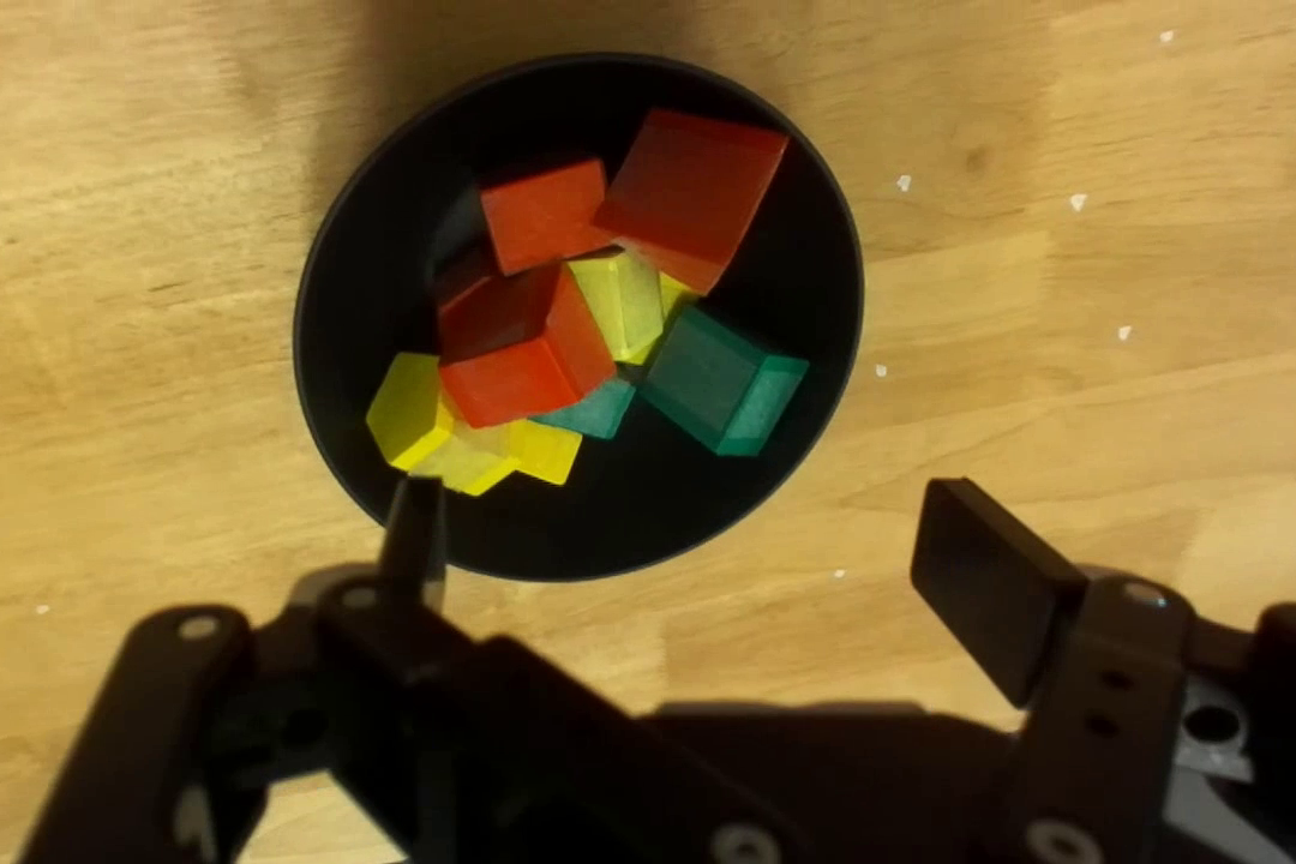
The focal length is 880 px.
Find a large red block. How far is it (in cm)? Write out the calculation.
Position in the image: (541, 205)
Edges: (490, 232), (603, 199)
Apparent span = sqrt((603 - 490)^2 + (232 - 199)^2) = 118 px
Physical span ≈ 3.5 cm
Distance = focal length * physical span / apparent span = 880 * 3.5 / 118 = 26.1 cm
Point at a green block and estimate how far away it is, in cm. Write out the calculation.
Position in the image: (723, 385)
Edges: (659, 351), (779, 417)
Apparent span = sqrt((779 - 659)^2 + (417 - 351)^2) = 137 px
Physical span ≈ 4.6 cm
Distance = focal length * physical span / apparent span = 880 * 4.6 / 137 = 29.5 cm
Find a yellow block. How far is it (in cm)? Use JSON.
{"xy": [616, 277], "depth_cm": 27.2}
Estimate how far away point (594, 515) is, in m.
0.326
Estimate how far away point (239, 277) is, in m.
0.304
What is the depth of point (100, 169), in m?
0.280
